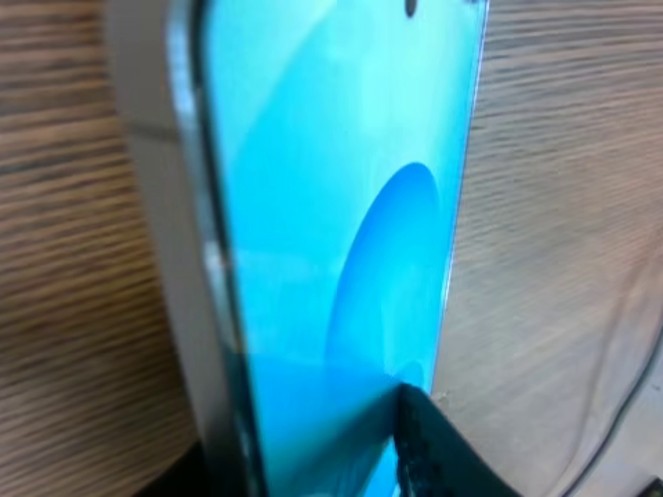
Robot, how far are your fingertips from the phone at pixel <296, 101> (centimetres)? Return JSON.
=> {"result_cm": 6.6}
